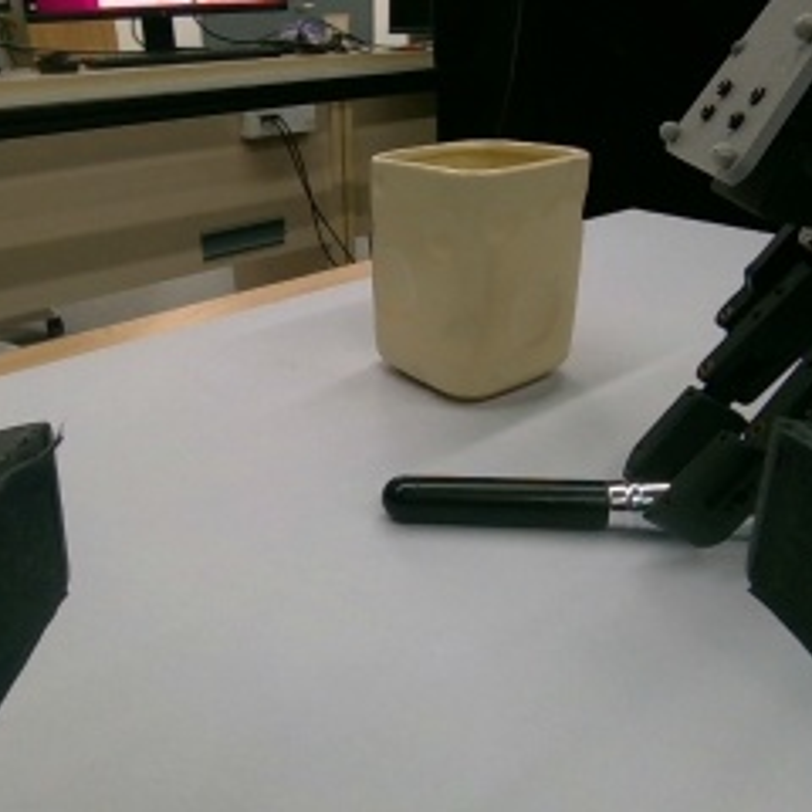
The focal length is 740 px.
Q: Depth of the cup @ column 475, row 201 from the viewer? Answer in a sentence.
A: The camera depth at the cup @ column 475, row 201 is 0.306 meters.
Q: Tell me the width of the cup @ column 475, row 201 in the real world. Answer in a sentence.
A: Side to side, the width of the cup @ column 475, row 201 is about 0.096 meters.
